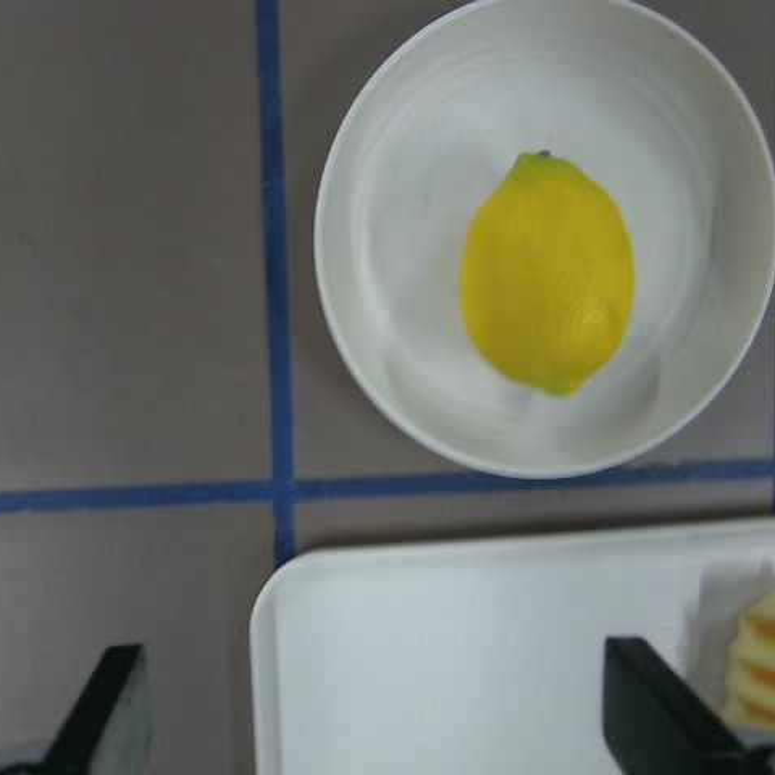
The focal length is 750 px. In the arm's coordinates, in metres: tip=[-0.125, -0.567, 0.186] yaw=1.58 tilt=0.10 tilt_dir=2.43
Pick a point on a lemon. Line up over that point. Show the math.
Lemon: at (546, 283)
Spot straight below the gripper: (316, 500)
Error right in the picture ≈ 0.084 m
Error up in the picture ≈ 0.090 m
Picture right, in the arm's axes = (cos(yaw), sin(yaw)) = (cos(1.58), sin(1.58)) = (-0.009, 1.000)
Picture up, in the arm's axes = (-sin(yaw), cos(yaw)) = (-1.000, -0.009)
Move = error right × picture right + error up × picture up = 0.084 × (-0.009, 1.000) + 0.090 × (-1.000, -0.009) = (-0.091, 0.083) m
New position = tip + move = (-0.125, -0.567) + (-0.091, 0.083) = (-0.216, -0.484) m
Distance to move = √((-0.091)² + 0.083²) = 0.123 m
Lined up before moving (within 0.02 m)? 0.123 ≥ 0.02, so no
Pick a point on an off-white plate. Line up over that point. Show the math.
Off-white plate: at (593, 81)
Spot straight below the gripper: (316, 500)
Error right in the picture ≈ 0.125 m
Error up in the picture ≈ 0.182 m
Picture right, in the arm's axes = (cos(yaw), sin(yaw)) = (cos(1.58), sin(1.58)) = (-0.009, 1.000)
Picture up, in the arm's axes = (-sin(yaw), cos(yaw)) = (-1.000, -0.009)
Move = error right × picture right + error up × picture up = 0.125 × (-0.009, 1.000) + 0.182 × (-1.000, -0.009) = (-0.183, 0.123) m
New position = tip + move = (-0.125, -0.567) + (-0.183, 0.123) = (-0.308, -0.444) m
Distance to move = √((-0.183)² + 0.123²) = 0.220 m
Lined up before moving (within 0.02 m)? 0.220 ≥ 0.02, so no
